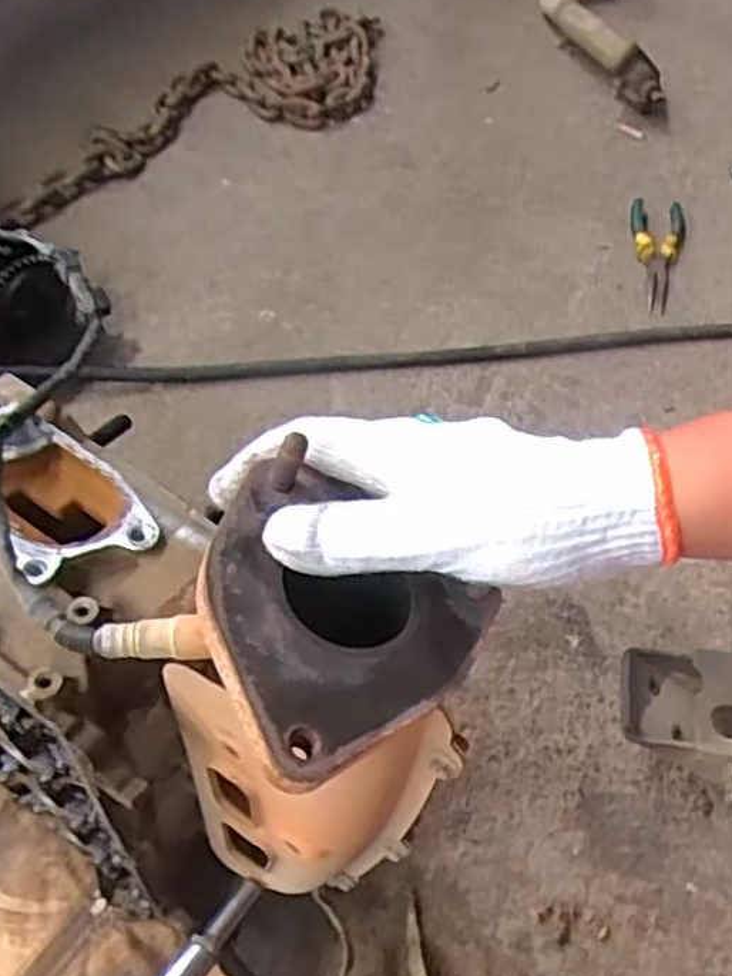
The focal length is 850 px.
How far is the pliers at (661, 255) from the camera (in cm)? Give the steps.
Opposite edges: (637, 197), (663, 313)
Real size across the line of sight ≈ 14.7 cm
Size in pixels = √((663 - 637)² + (313 - 197)²) = 119 px
Distance from the camera = focal length · real size / size in pixels = 850 · 14.7 / 119 = 105.0 cm
